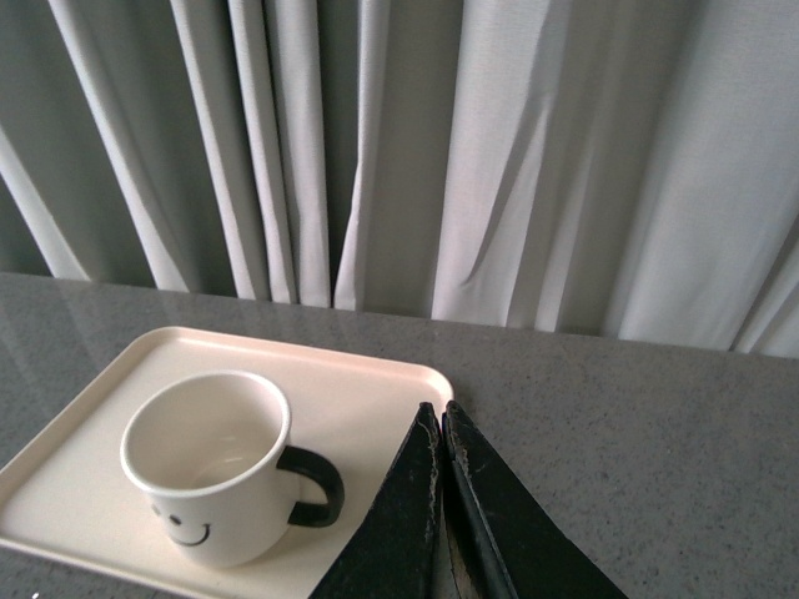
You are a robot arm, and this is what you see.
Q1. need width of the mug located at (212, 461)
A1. 8.3 cm

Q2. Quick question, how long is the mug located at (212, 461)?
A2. 11.7 cm

